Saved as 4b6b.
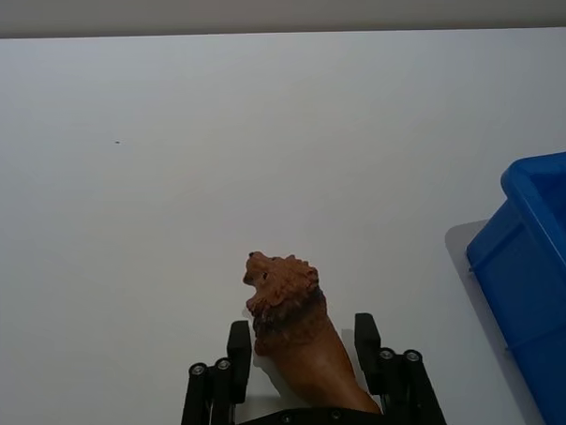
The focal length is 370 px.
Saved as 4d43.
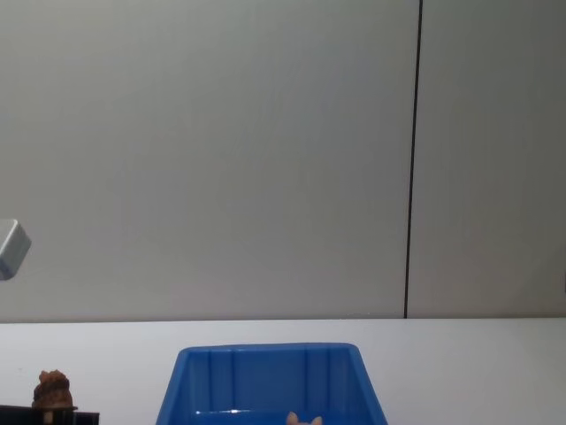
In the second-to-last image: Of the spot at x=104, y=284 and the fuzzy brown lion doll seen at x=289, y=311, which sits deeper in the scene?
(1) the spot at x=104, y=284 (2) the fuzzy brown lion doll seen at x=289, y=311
(1)
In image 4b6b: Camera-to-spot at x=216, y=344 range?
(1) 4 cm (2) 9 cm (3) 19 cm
(3)
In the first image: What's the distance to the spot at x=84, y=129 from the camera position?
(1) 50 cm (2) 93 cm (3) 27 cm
(3)
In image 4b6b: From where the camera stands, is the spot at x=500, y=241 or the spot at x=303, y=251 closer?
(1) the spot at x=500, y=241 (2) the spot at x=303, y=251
(1)
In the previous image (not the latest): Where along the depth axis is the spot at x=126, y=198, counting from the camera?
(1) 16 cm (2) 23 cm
(2)
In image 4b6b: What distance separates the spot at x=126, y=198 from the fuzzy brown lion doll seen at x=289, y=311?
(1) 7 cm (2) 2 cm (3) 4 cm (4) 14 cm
(4)
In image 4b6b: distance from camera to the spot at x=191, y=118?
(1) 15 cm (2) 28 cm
(2)
